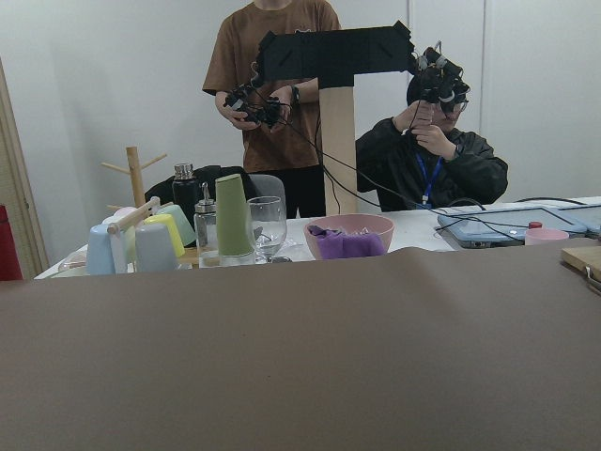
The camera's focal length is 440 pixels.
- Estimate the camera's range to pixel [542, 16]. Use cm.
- Approximately 241.7cm.
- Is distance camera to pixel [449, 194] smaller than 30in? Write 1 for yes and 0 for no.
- 0
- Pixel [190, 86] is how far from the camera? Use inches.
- Approximately 97.2in.
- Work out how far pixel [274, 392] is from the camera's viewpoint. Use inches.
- Approximately 16.0in.
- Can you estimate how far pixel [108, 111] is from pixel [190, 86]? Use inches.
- Approximately 19.1in.
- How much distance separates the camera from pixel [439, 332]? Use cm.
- Approximately 48.6cm.
